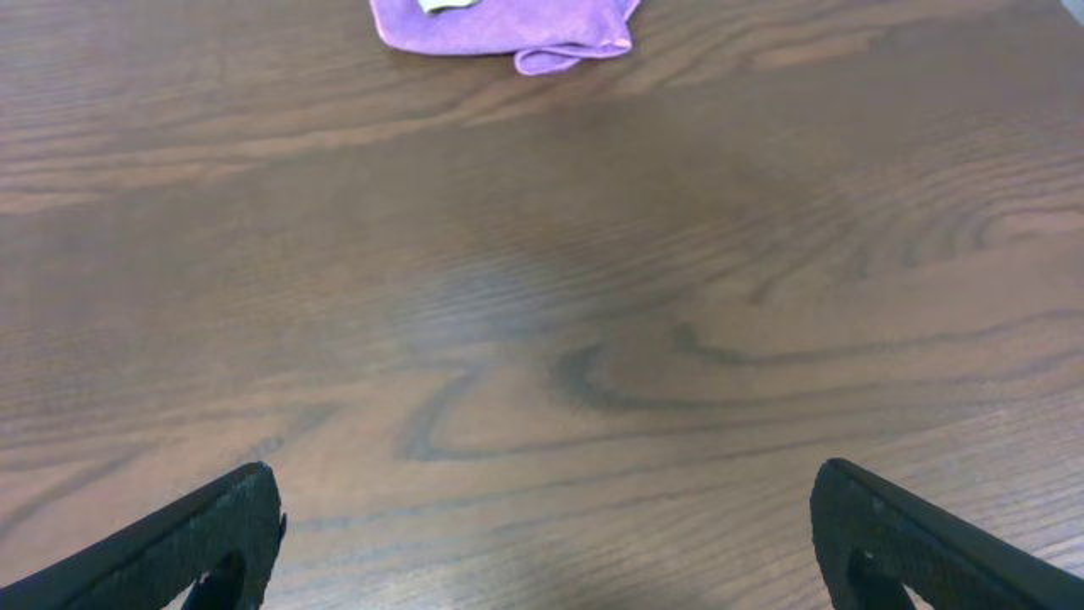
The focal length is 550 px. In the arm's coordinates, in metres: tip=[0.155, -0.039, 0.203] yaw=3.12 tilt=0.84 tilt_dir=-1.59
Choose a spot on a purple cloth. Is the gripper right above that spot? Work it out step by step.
Purple cloth: at (554, 33)
Where the gripper would land: (537, 527)
Gap right in the image ~ 0.010 m
Gap up in the image ~ 0.317 m
Image right, in the arm's axes = (cos(yaw), sin(yaw)) = (cos(3.12), sin(3.12)) = (-1.000, 0.022)
Image up, in the arm's axes = (-sin(yaw), cos(yaw)) = (-0.022, -1.000)
Move = gap right * image right + gap up * image up = 0.010 * (-1.000, 0.022) + 0.317 * (-0.022, -1.000) = (-0.017, -0.317) m
Goal = tip + move = (0.155, -0.039) + (-0.017, -0.317) = (0.138, -0.356) m
Length of the move = sqrt((-0.017)**2 + (-0.317)**2) = 0.317 m
Lined up (within 0.02 m)? 0.317 >= 0.02, so no
